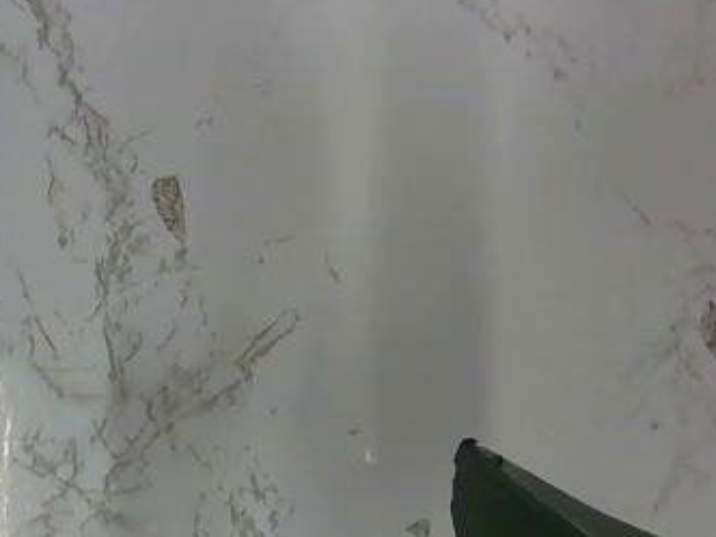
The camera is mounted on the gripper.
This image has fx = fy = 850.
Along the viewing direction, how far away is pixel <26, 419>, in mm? Approx. 188 mm
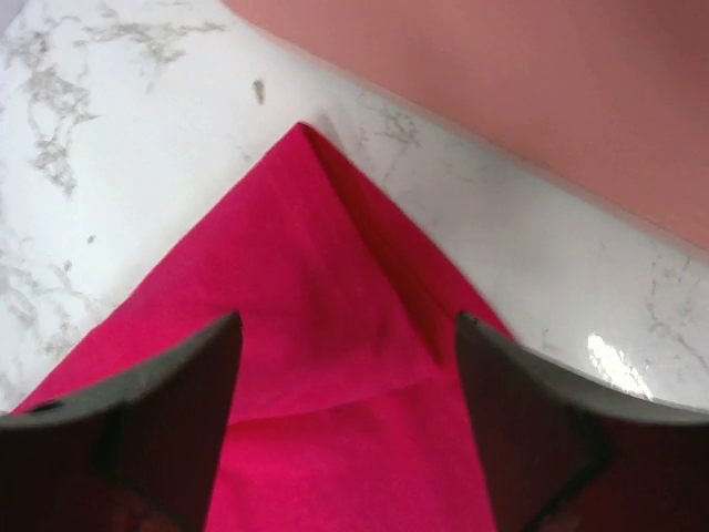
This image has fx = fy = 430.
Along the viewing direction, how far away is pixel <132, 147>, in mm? Approx. 253 mm
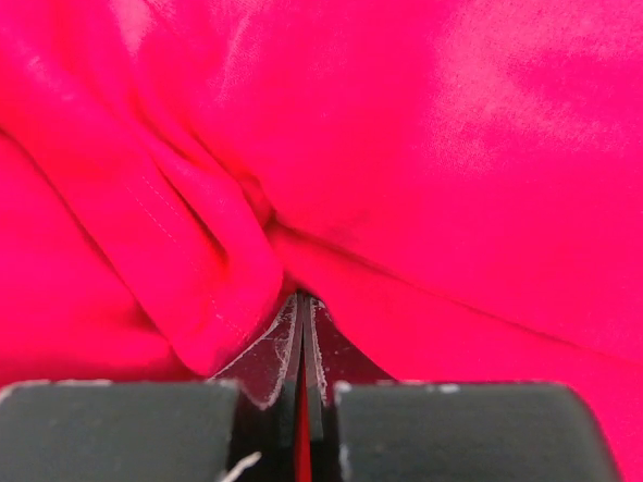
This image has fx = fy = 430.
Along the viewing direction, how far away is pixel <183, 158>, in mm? Approx. 136 mm
